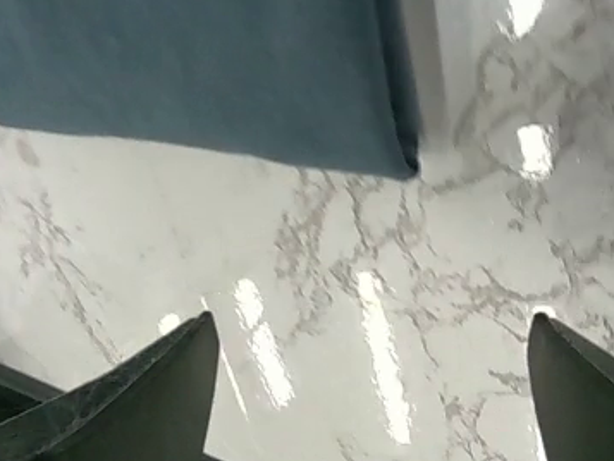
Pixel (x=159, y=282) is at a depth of 29cm.
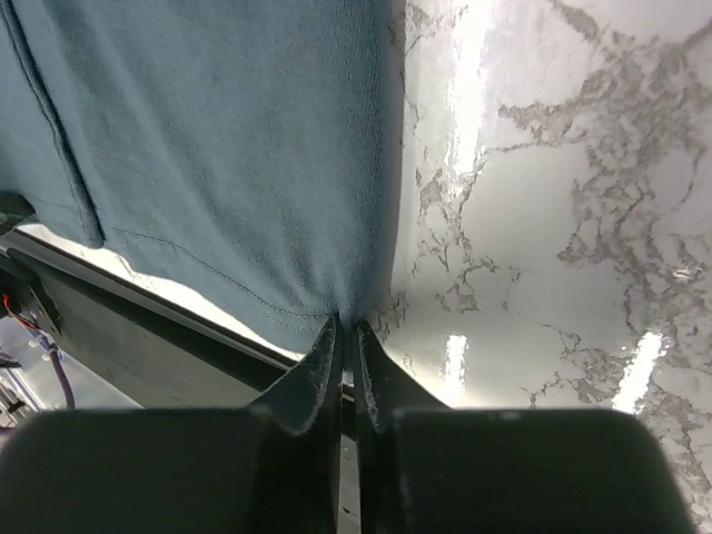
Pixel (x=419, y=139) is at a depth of 10cm.
